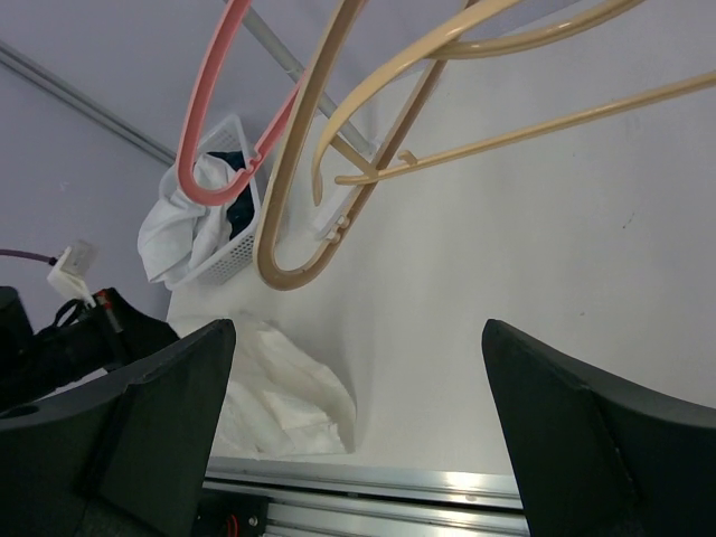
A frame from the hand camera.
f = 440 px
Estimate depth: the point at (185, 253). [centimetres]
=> 87.5 centimeters
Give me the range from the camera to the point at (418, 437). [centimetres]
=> 58.9 centimeters
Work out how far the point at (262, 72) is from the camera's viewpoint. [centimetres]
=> 85.4 centimeters
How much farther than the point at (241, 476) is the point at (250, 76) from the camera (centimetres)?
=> 13.0 centimeters
